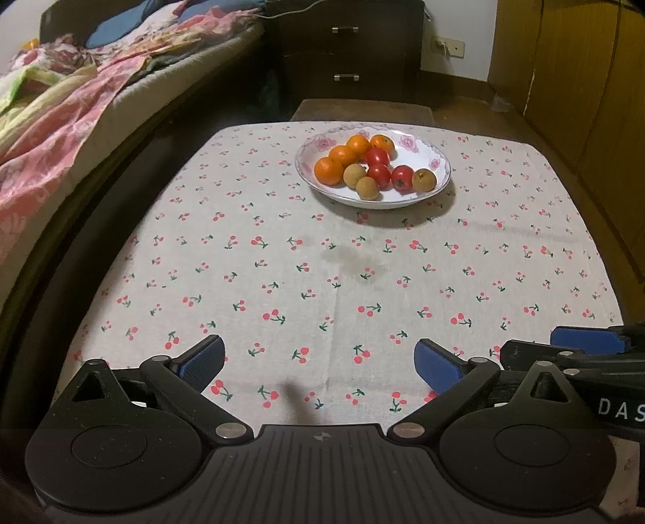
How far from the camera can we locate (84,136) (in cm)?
24.0

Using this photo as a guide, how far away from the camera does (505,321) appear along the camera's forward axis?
0.234 meters

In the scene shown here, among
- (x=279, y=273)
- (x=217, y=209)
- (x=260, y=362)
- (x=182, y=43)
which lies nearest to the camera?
(x=260, y=362)

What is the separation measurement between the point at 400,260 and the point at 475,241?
9.4 centimetres

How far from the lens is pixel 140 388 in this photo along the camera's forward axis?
7.8 centimetres

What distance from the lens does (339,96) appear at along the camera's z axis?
103.8 cm

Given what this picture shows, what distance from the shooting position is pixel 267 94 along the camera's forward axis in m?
0.948

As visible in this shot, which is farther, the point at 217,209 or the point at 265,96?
the point at 265,96

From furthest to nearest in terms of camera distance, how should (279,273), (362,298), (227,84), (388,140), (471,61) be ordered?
(471,61)
(227,84)
(388,140)
(279,273)
(362,298)

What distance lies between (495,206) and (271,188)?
0.927ft

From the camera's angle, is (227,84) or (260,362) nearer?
(260,362)

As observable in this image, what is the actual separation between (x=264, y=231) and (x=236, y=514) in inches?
11.55

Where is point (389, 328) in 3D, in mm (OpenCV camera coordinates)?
(56, 47, 241)

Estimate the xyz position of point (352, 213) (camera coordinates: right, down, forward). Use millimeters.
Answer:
(33, -64, 326)

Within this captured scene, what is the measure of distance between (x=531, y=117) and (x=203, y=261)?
1.250 m

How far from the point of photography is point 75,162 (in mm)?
234

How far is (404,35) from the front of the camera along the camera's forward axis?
0.803m

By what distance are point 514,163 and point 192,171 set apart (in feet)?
1.634

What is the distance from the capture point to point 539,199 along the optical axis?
0.333 meters

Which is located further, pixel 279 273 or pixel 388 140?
pixel 388 140

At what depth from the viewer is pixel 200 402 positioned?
0.070 meters

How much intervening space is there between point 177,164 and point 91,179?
0.193 m

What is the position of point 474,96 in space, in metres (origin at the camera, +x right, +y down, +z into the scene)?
(0.809, -0.930, 1.248)
